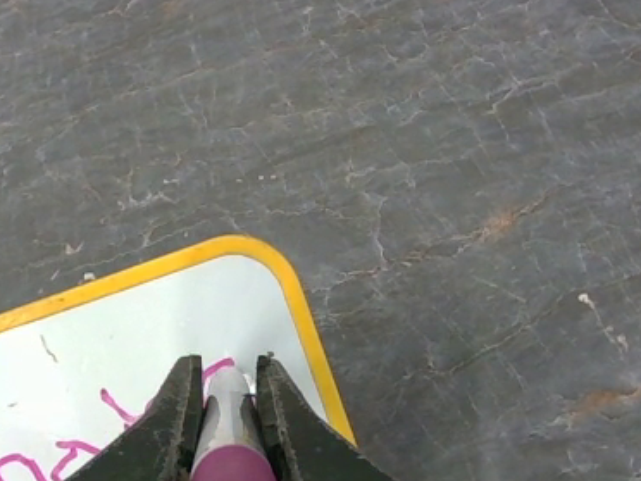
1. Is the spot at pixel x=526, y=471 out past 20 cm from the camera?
Yes.
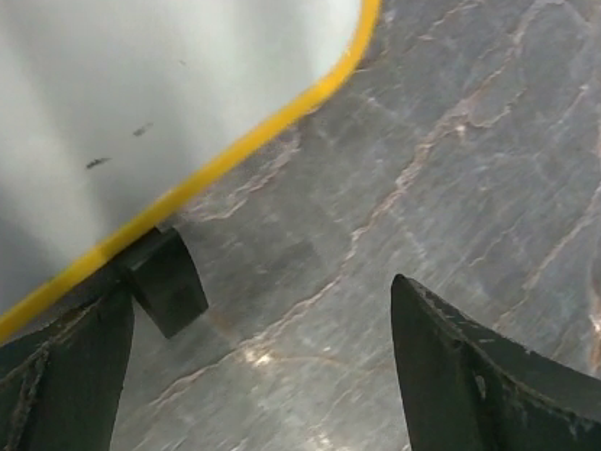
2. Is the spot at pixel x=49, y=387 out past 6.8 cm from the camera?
Yes.
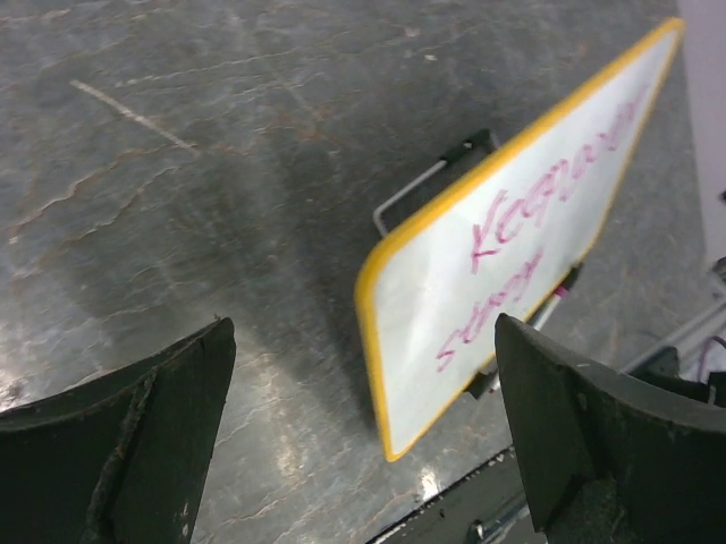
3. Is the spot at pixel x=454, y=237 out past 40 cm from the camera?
No.
